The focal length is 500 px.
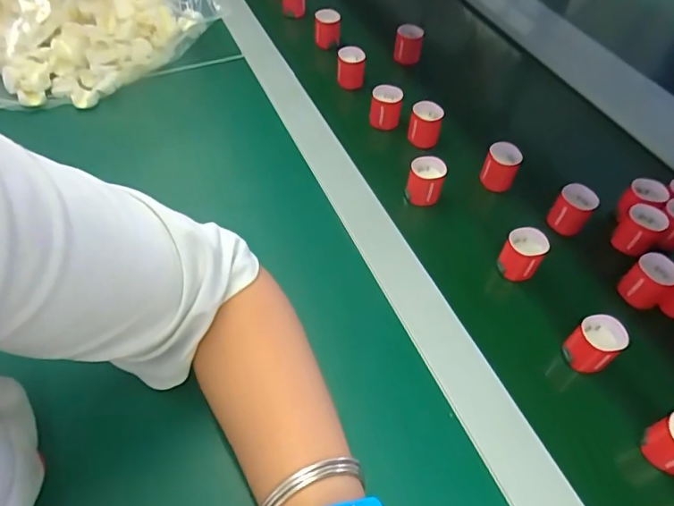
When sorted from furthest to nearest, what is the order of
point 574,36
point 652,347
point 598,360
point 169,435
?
point 574,36
point 652,347
point 598,360
point 169,435

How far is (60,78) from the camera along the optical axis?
530 mm

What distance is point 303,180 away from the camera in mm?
495

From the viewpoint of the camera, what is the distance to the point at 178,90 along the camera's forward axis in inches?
22.91

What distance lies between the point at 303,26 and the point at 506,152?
369 millimetres

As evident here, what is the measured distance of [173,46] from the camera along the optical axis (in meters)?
0.569

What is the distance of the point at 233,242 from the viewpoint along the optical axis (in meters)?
0.306

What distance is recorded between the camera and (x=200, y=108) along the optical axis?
587 mm

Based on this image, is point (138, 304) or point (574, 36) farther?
point (574, 36)

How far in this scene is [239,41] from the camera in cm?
58.5

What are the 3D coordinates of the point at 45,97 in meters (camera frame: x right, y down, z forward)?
(-0.306, -0.162, 0.523)

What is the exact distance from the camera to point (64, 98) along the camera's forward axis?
0.515 meters

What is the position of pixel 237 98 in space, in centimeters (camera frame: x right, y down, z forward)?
(-11.4, -17.7, 57.3)

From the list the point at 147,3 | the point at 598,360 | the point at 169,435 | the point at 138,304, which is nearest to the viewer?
the point at 138,304

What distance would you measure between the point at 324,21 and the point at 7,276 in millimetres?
509

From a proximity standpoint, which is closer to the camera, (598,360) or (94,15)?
(598,360)

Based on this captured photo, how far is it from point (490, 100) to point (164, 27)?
0.804 m

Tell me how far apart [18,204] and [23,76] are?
1.335ft

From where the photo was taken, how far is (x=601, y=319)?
0.352 metres

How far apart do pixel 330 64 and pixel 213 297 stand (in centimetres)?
46.7

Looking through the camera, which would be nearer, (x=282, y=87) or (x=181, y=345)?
(x=181, y=345)

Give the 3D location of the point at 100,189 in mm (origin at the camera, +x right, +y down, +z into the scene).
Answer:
(-115, -31, 244)
